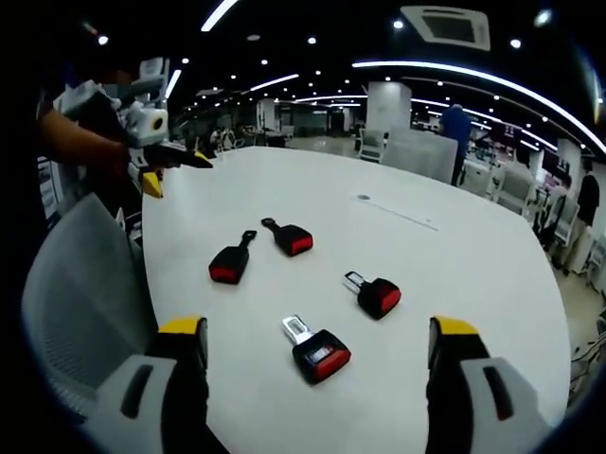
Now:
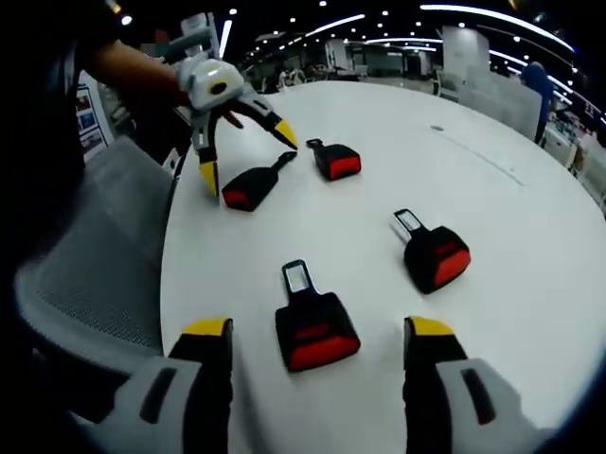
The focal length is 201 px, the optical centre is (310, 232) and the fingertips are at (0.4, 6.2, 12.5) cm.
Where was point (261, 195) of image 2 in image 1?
[241, 270]
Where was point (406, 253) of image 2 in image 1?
[358, 300]
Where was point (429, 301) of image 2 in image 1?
[381, 323]
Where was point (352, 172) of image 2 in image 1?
[307, 248]
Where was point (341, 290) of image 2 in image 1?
[324, 329]
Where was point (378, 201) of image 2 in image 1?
[330, 268]
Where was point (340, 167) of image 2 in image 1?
[299, 246]
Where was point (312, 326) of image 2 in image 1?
[321, 349]
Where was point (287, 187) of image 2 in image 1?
[259, 263]
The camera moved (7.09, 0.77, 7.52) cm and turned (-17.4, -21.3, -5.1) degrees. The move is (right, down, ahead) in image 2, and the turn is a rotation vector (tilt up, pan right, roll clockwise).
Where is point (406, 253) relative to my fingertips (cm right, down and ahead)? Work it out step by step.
Same point in image 1: (358, 300)
Lens distortion: too large to triangulate
Depth: about 15.3 cm
Right of the camera: about 8.0 cm
Down from the camera: about 1.8 cm
From the fingertips = (right, down, depth) - fingertips = (8.0, 1.8, 15.3) - (0.4, 6.2, 12.5) = (7.6, -4.4, 2.8) cm
Between the fingers? no
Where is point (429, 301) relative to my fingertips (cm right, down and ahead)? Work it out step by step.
Same point in image 1: (381, 323)
Lens distortion: too large to triangulate
Depth: about 13.3 cm
Right of the camera: about 9.5 cm
Down from the camera: about 5.5 cm
From the fingertips = (right, down, depth) - fingertips = (9.5, 5.5, 13.3) - (0.4, 6.2, 12.5) = (9.1, -0.7, 0.8) cm
Between the fingers? no
